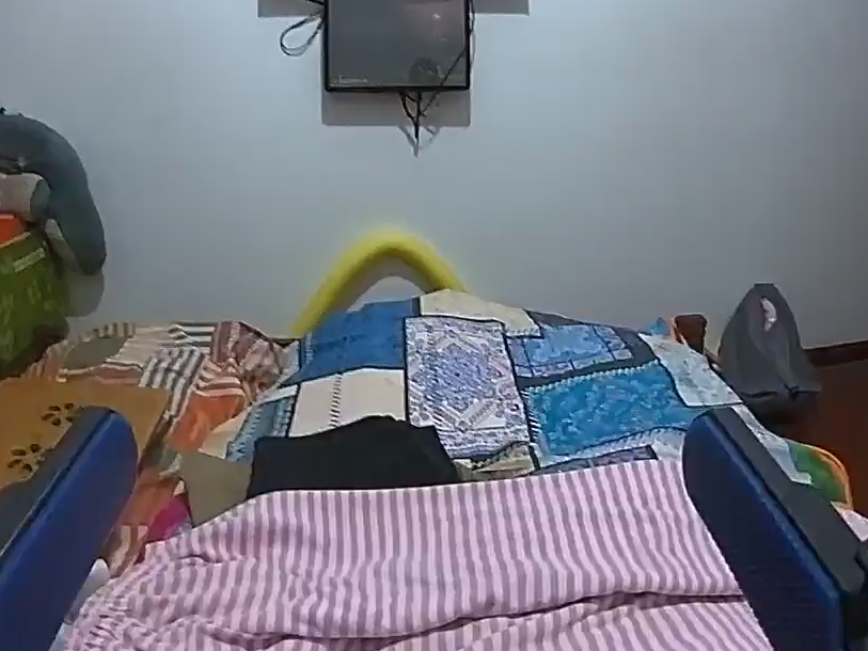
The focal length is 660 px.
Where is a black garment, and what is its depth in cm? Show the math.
Location: (379, 451)
Opposite edges: (253, 460), (443, 448)
Span in the image = √((443 - 253)² + (460 - 448)²) = 190 px
Physical span ≈ 22.0 cm
Distance from the camera = focal length · physical span / span in the image = 660 · 22.0 / 190 = 76.4 cm
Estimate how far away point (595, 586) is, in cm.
45.0
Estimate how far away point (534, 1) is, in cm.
176.0
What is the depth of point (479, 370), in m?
0.990
